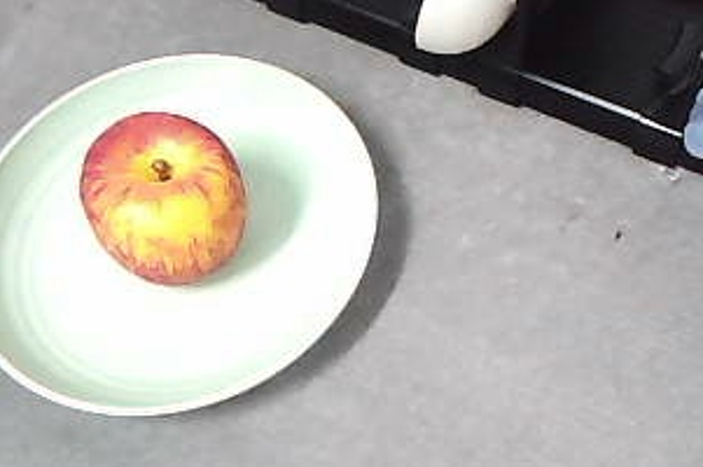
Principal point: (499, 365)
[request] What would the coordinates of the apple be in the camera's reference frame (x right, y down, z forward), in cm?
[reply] (-14.5, -7.9, 45.5)
